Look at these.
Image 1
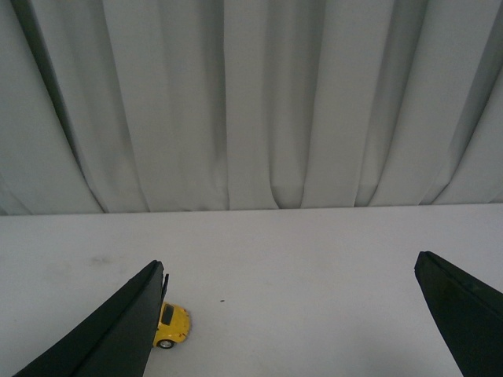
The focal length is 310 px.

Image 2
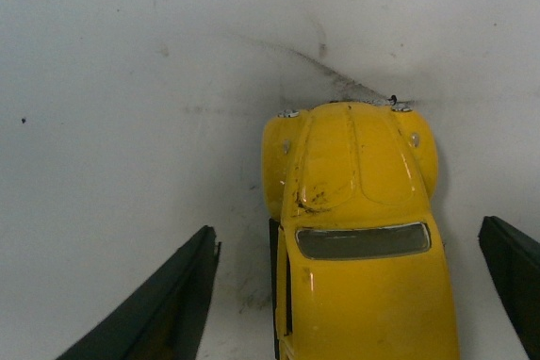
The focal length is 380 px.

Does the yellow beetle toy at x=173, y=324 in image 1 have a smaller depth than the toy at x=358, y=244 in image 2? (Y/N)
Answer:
N.
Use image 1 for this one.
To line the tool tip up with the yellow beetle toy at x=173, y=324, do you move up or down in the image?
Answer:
down
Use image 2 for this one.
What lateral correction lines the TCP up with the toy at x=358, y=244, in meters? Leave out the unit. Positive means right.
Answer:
0.005
